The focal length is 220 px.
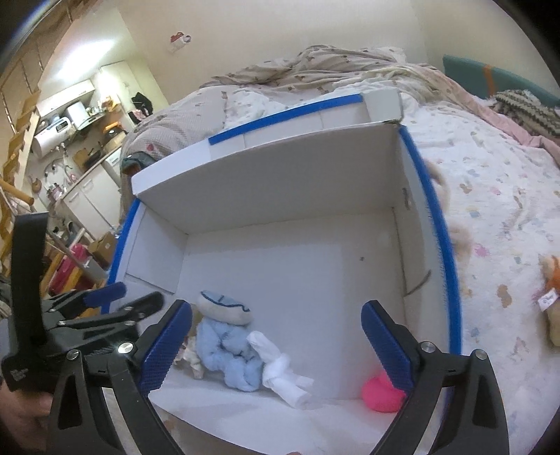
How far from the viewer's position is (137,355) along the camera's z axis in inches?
2.38

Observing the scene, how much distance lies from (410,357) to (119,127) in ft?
11.612

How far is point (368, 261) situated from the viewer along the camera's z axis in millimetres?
221

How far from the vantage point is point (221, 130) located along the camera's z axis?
682 mm

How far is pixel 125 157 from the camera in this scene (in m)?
0.464

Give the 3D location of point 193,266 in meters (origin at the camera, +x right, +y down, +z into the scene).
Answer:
(-0.134, 0.038, 0.320)

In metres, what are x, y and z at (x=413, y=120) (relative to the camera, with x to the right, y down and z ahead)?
(0.436, -0.395, 0.508)

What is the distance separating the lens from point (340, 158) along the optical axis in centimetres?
18.2

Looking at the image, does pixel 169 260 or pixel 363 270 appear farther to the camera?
pixel 169 260

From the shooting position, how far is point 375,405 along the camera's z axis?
12.9cm

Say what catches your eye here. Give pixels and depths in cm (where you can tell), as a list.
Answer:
- pink rubber duck [380, 394]: 13.3 cm
- pale blue plush toy [228, 350]: 20.6 cm
- orange plush [553, 280]
- bed [490, 196]
- rolled white cloth [280, 368]: 18.6 cm

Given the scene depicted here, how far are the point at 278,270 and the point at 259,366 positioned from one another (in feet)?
0.381

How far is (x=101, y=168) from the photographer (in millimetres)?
1886

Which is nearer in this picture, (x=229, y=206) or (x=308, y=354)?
(x=308, y=354)

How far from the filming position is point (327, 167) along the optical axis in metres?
0.195

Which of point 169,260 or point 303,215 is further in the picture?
point 169,260

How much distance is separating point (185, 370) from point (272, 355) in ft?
0.427

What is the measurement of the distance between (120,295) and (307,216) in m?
0.252
